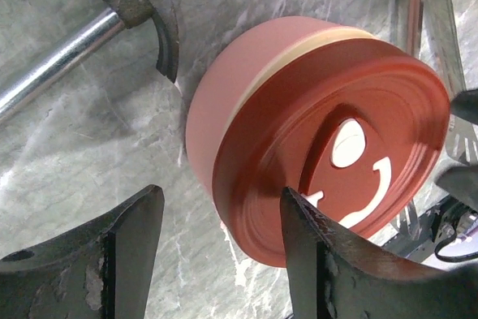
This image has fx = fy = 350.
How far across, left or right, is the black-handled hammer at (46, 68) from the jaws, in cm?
Left by 6.3 cm.
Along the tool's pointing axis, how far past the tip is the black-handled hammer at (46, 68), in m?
0.022 m.
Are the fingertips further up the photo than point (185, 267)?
Yes.
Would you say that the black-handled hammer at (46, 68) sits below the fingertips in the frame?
No.
